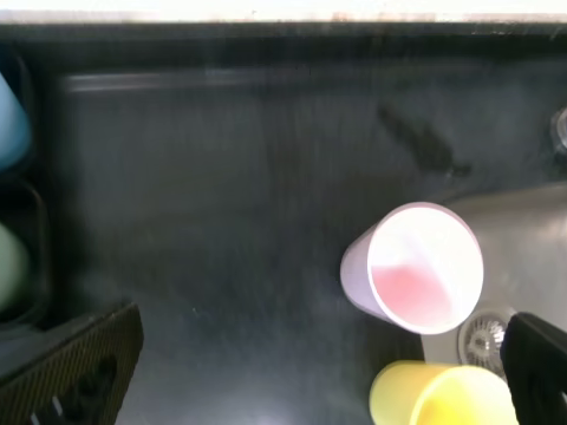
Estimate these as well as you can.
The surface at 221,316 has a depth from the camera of 28.0 centimeters.
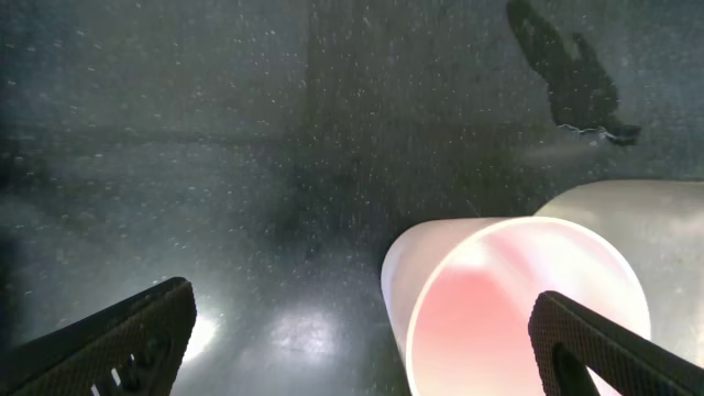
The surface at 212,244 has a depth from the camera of 17.2 centimeters.
